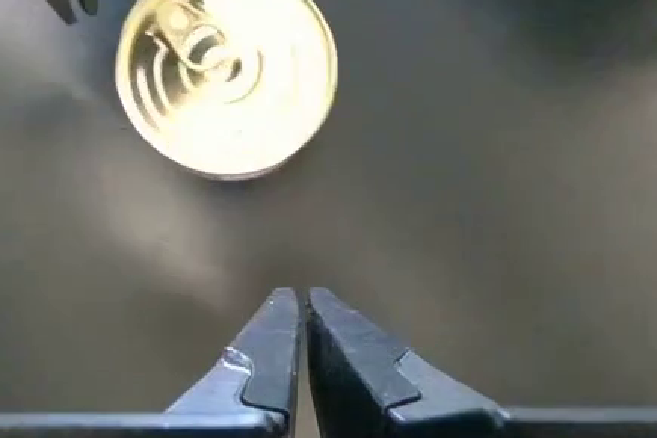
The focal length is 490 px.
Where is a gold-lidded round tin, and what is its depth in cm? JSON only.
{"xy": [227, 49], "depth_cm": 20.9}
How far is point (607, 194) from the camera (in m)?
0.244
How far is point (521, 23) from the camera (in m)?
0.247
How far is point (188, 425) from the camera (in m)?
0.033
